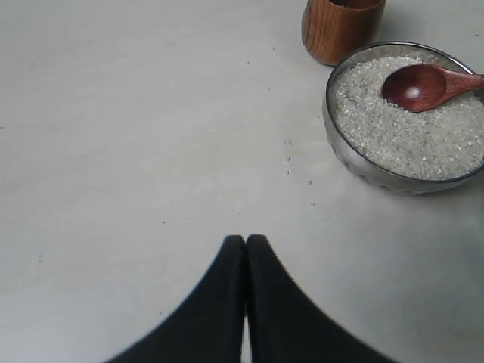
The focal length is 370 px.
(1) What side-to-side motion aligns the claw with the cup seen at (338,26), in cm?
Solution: 9.0 cm right.
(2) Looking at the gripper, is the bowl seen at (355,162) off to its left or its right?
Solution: Right.
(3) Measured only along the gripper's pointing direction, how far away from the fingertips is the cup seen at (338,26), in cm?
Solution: About 27.3 cm.
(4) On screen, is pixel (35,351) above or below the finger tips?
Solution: Below.
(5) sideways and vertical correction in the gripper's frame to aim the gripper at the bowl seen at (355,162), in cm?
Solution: 8.7 cm right / 2.7 cm down.
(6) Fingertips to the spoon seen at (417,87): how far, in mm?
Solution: About 262 mm.
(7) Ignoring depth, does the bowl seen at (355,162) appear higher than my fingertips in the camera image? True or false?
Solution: True.
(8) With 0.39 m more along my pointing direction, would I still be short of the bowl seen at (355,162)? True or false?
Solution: False.
